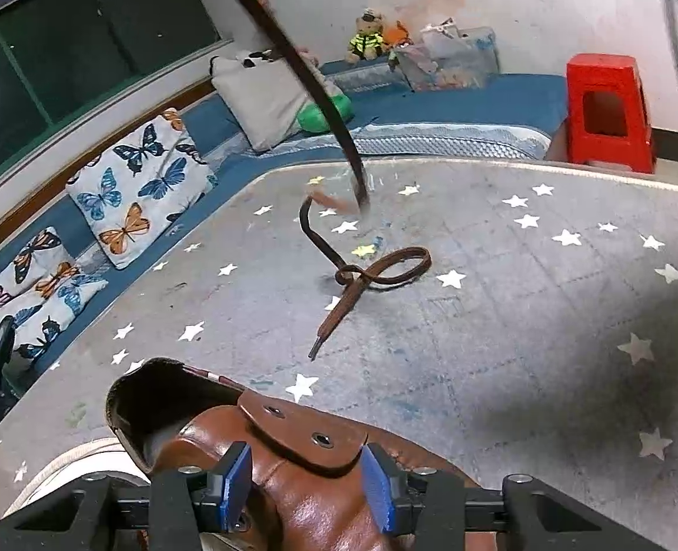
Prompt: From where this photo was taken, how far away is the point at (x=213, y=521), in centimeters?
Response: 8.4

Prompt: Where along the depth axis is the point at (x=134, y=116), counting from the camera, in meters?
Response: 2.334

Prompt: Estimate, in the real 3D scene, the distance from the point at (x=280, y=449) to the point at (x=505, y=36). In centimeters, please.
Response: 207.0

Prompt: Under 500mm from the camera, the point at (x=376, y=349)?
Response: yes

